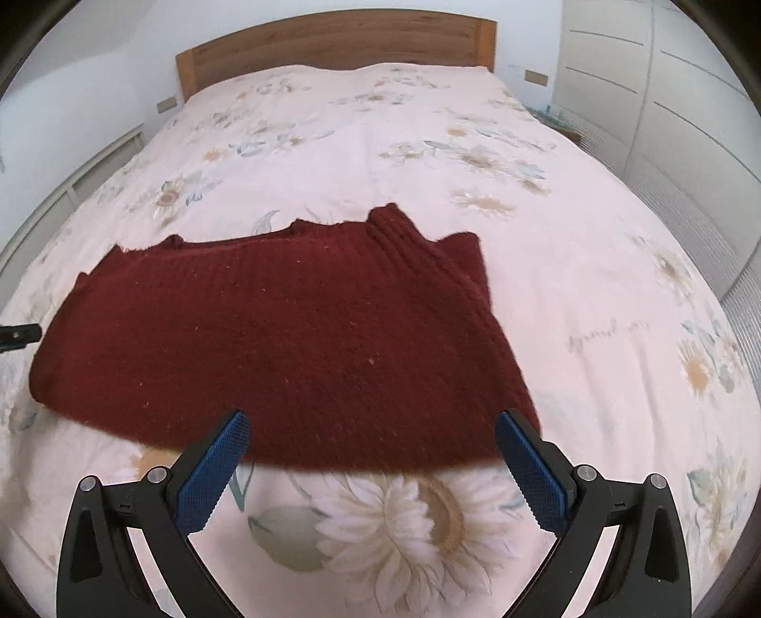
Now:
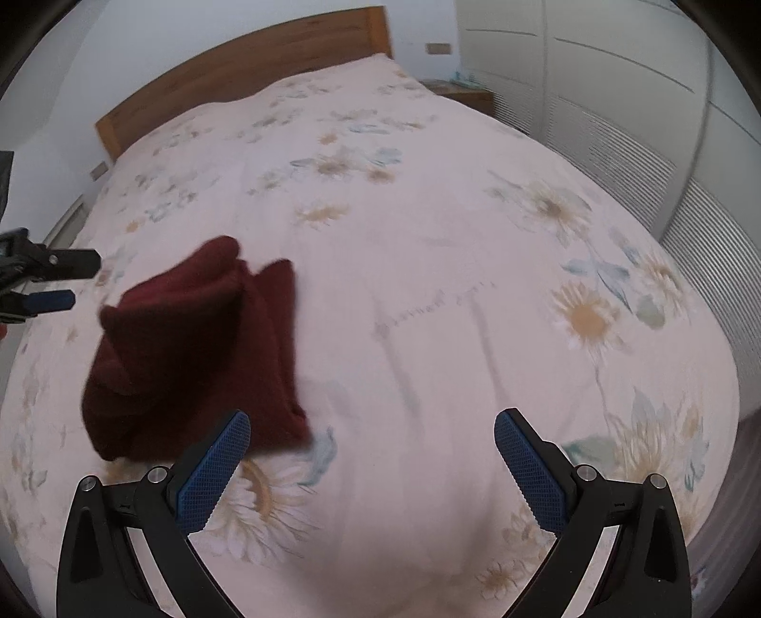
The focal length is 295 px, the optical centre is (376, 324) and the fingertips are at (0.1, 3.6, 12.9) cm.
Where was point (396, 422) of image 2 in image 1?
[597, 442]
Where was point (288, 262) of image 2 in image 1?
[477, 240]
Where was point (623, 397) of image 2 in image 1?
[712, 443]
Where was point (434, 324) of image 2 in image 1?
[612, 349]
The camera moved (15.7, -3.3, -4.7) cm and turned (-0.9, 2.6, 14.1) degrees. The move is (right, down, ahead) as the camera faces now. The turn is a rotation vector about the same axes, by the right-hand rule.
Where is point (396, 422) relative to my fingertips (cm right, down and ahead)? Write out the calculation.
Match in image 1: (597, 442)
Lens distortion: too large to triangulate
Estimated depth ~ 21.7 cm
Right of the camera ~ 1.6 cm
Down from the camera ~ 7.5 cm
Offset = (right, down, depth) - fingertips = (1.6, 7.5, 21.7) - (0.1, 3.6, 12.9) = (1.5, 3.9, 8.8) cm
Would closing now pinch that exact spot? no
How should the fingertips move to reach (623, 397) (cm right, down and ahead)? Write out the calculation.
Match in image 1: (712, 443)
Lens distortion: too large to triangulate
Estimated depth ~ 19.1 cm
Right of the camera ~ 22.5 cm
Down from the camera ~ 6.6 cm
Offset = (right, down, depth) - fingertips = (22.5, 6.6, 19.1) - (0.1, 3.6, 12.9) = (22.4, 3.0, 6.2) cm
Would closing now pinch that exact spot? no
